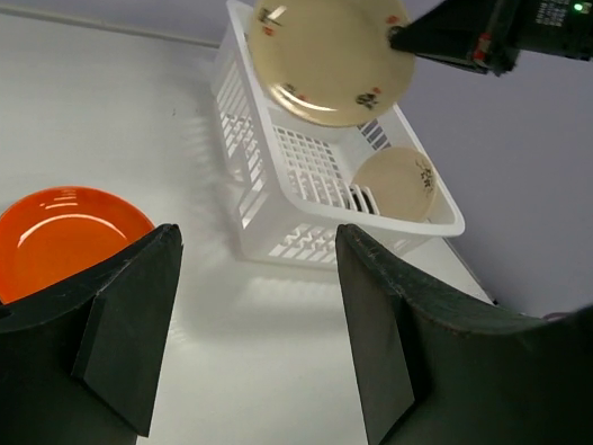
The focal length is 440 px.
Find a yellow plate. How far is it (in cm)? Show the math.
Position in the image: (324, 59)
Endpoints: (249, 44), (388, 44)
Span in pixels = 388 - 249 = 139 px
Physical span ≈ 12.8 cm
Distance from the camera = focal length · physical span / span in pixels = 440 · 12.8 / 139 = 40.5 cm
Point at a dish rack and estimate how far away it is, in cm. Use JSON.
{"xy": [269, 151], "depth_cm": 48.6}
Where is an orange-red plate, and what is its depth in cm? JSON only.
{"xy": [57, 232], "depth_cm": 41.8}
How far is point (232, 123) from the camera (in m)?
0.693
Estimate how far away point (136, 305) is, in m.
0.103
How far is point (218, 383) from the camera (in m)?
0.424
